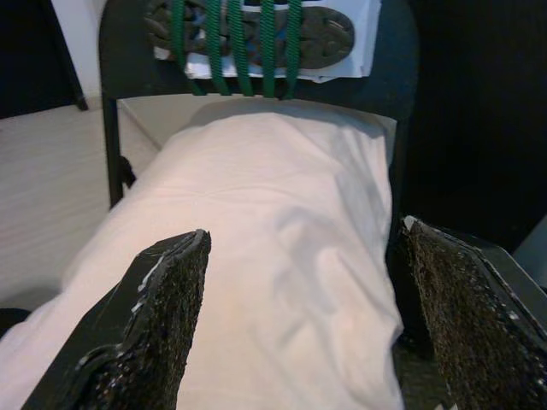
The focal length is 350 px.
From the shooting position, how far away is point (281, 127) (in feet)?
1.42

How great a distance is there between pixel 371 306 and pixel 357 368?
5.5 cm

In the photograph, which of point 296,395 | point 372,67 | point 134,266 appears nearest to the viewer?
point 134,266

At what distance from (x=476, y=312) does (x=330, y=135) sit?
15.44 inches

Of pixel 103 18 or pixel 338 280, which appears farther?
pixel 103 18

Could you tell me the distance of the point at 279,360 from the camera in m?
0.26

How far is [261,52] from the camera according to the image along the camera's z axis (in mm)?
406

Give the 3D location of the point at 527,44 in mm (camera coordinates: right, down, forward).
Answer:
(309, -200, 428)

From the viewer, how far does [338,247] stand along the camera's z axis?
32.3cm

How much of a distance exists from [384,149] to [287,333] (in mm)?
313

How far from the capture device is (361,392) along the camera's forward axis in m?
0.25

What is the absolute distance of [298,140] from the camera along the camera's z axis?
41.2cm

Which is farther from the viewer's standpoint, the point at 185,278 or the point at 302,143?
the point at 302,143

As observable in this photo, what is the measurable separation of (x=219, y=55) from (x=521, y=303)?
16.20 inches

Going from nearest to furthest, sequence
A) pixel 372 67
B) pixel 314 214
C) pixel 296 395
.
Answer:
pixel 296 395, pixel 314 214, pixel 372 67

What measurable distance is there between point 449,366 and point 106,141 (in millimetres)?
497

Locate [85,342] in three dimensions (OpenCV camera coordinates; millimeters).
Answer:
(-33, 23, 61)

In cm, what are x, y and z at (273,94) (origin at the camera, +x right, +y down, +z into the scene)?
(-0.3, -14.6, 45.2)

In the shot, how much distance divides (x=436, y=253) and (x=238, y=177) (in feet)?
0.95

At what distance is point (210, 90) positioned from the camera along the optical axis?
449mm

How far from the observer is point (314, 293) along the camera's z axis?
0.958 feet

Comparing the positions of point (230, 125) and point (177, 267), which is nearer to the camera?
point (177, 267)

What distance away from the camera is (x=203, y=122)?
48.2 cm
